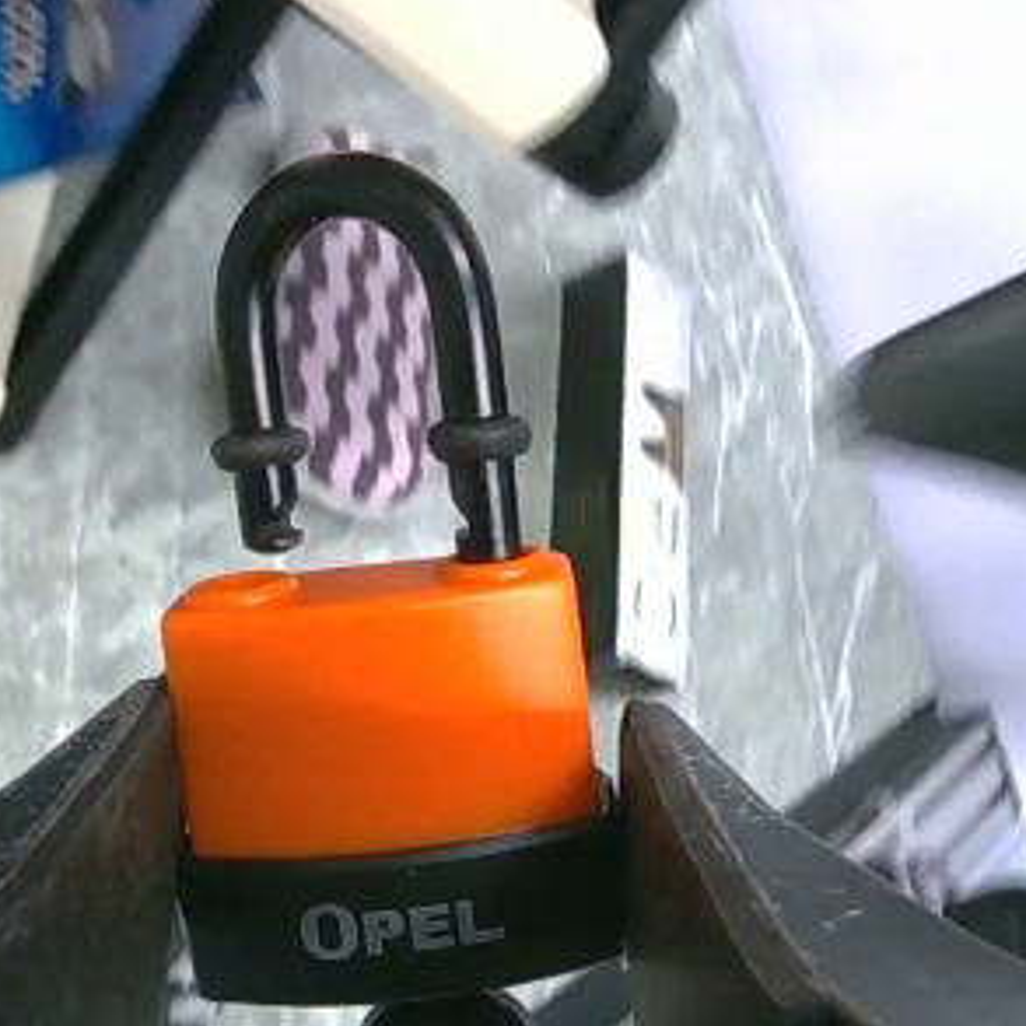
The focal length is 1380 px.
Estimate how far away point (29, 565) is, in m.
0.393
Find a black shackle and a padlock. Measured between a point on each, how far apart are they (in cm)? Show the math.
Black shackle: at (481, 439), depth ≈ 13.4 cm
Padlock: at (400, 824), depth ≈ 13.4 cm
Difference across the image ≈ 3.8 cm
Depth difference = 13.4 - 13.4 = 0.0 cm
Straight-line distance = sqrt(difference across the image^2 + depth difference^2) = sqrt(3.8^2 + 0.0^2) = 3.8 cm
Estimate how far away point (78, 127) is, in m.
0.324
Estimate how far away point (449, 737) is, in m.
0.133
